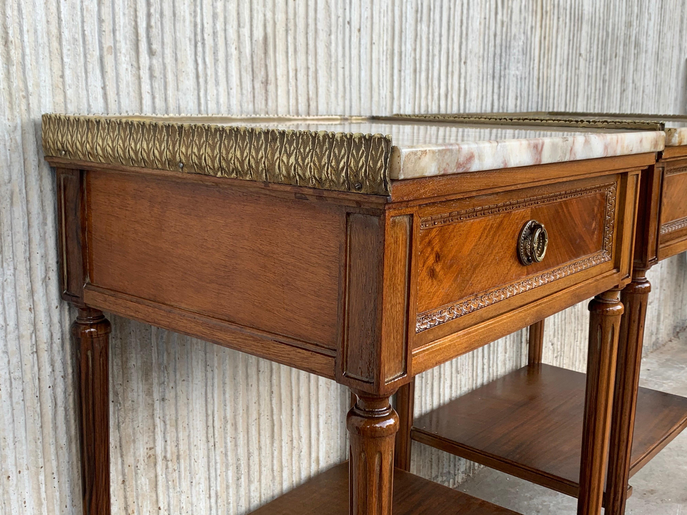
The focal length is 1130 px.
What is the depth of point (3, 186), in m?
1.22
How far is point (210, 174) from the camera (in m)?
1.08
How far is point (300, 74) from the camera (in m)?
1.56
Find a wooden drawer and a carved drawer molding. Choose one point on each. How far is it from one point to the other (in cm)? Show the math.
Wooden drawer: pixel (495, 265), depth ≈ 113.7 cm
Carved drawer molding: pixel (530, 280), depth ≈ 120.4 cm
Offset across the image ≈ 5.0 cm
Depth offset = 120.4 - 113.7 = 6.7 cm
Straight-line distance = √(offset across the image² + depth offset²) = √(5.0² + 6.7²) = 8.4 cm
